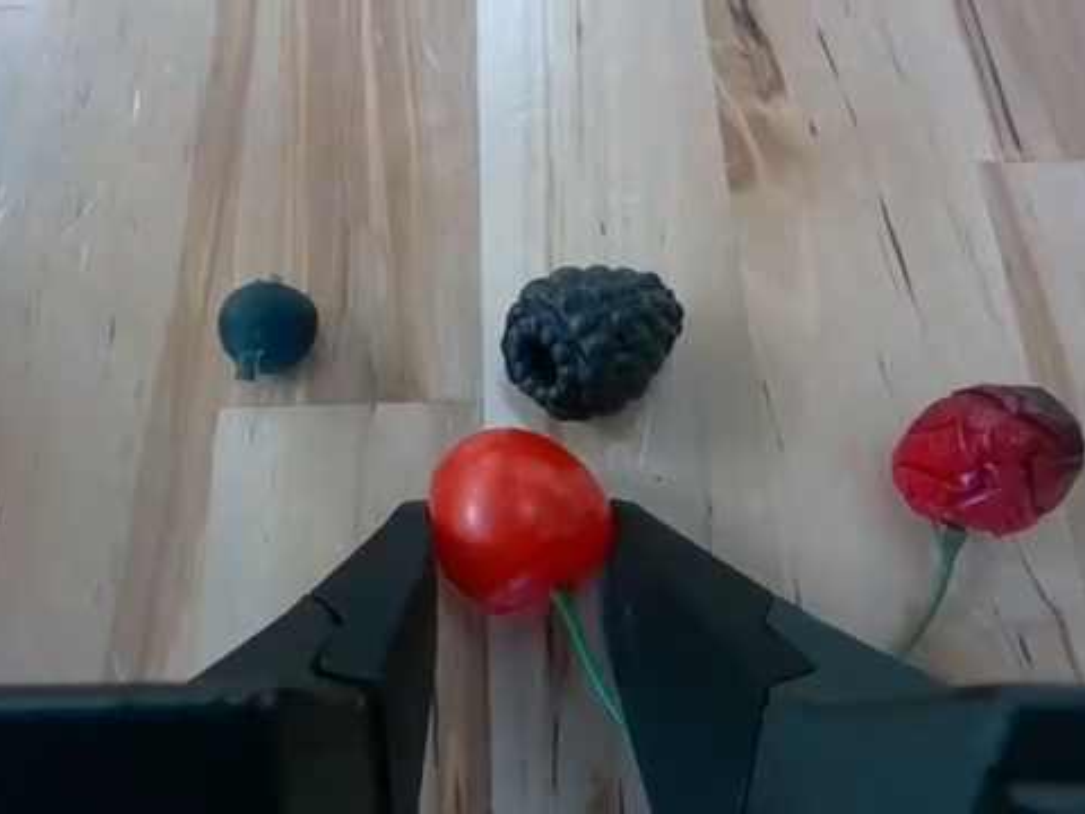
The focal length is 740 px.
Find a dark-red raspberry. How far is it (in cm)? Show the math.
Position in the image: (986, 455)
Endpoints: (987, 385), (987, 534)
Apparent size = 534 - 385 = 149 px
Real size ≈ 2.1 cm
Distance = focal length · real size / apparent size = 740 · 2.1 / 149 = 10.4 cm
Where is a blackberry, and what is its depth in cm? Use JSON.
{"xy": [595, 340], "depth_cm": 10.0}
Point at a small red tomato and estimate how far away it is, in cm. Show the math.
Position in the image: (518, 518)
Endpoints: (475, 435), (553, 591)
Apparent size = √((553 - 475)² + (591 - 435)²) = 174 px
Real size ≈ 2.4 cm
Distance = focal length · real size / apparent size = 740 · 2.4 / 174 = 10.2 cm
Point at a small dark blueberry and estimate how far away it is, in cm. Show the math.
Position in the image: (267, 324)
Endpoints: (218, 330), (317, 330)
Apparent size = 317 - 218 = 99 px
Real size ≈ 1.5 cm
Distance = focal length · real size / apparent size = 740 · 1.5 / 99 = 11.2 cm
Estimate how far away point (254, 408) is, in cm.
12.1
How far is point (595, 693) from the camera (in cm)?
10.5
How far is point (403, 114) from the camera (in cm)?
13.7
